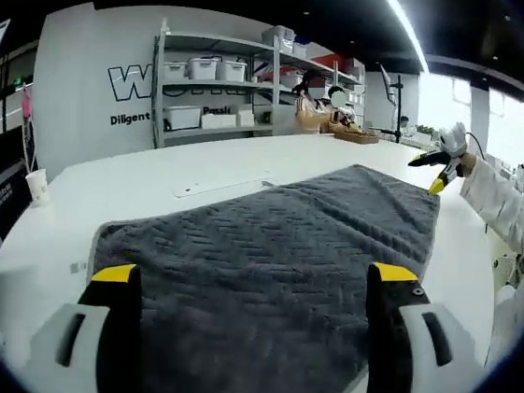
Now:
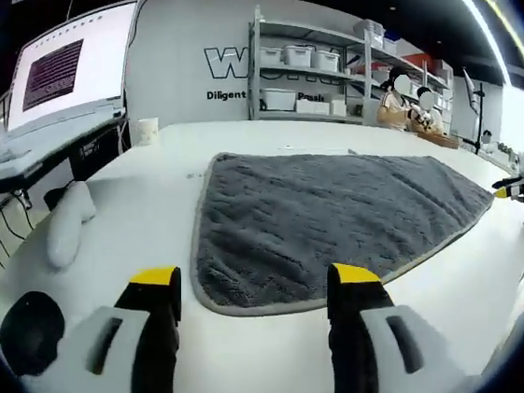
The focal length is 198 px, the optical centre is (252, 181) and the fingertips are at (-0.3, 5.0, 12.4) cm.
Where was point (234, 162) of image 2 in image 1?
[121, 239]
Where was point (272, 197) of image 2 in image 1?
[169, 307]
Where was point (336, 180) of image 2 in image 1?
[253, 248]
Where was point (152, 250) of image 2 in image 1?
out of view
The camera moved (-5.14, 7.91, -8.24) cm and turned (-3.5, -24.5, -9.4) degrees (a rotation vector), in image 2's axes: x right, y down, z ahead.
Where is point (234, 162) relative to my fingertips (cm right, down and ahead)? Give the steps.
In image 1: (121, 239)
Lens distortion: too large to triangulate
Depth by eye ≈ 37.3 cm
Right of the camera = (x - centre x) * depth / focal length = (234 - 252) * 37.3 / 198 = -3.4 cm
Down from the camera = (y - centre y) * depth / focal length = (162 - 181) * 37.3 / 198 = -3.6 cm
From the fingertips = (right, down, depth) - fingertips = (-3.4, -3.6, 37.3) - (-0.3, 5.0, 12.4) = (-3.1, -8.6, 24.9) cm
Between the fingers? no
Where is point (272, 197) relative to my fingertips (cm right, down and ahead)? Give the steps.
In image 1: (169, 307)
Lens distortion: too large to triangulate
Depth by eye ≈ 25.7 cm
Right of the camera = (x - centre x) * depth / focal length = (272 - 252) * 25.7 / 198 = 2.6 cm
Down from the camera = (y - centre y) * depth / focal length = (197 - 181) * 25.7 / 198 = 2.1 cm
From the fingertips = (right, down, depth) - fingertips = (2.6, 2.1, 25.7) - (-0.3, 5.0, 12.4) = (2.9, -2.9, 13.3) cm
Between the fingers? no
